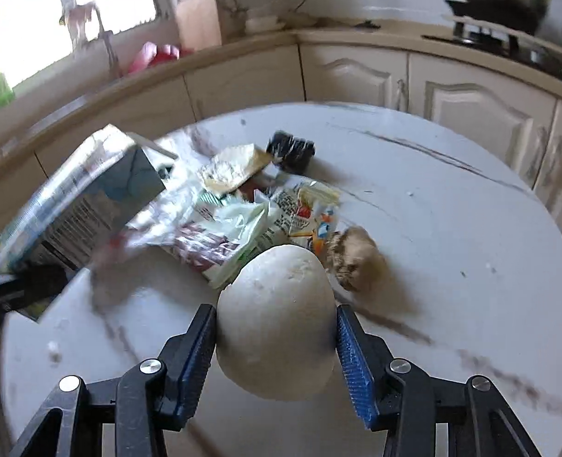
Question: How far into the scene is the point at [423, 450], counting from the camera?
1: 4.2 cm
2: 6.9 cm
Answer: 1: 4.2 cm

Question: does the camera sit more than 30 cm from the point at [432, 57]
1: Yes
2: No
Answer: 1: Yes

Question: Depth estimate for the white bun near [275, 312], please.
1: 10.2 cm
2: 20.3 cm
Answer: 1: 10.2 cm

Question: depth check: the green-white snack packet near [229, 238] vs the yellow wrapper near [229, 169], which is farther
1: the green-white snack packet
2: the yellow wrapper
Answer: 2: the yellow wrapper

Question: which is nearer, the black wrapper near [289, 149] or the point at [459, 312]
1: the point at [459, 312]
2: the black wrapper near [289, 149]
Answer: 1: the point at [459, 312]

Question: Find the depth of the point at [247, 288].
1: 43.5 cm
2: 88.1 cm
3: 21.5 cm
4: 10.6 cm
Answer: 4: 10.6 cm

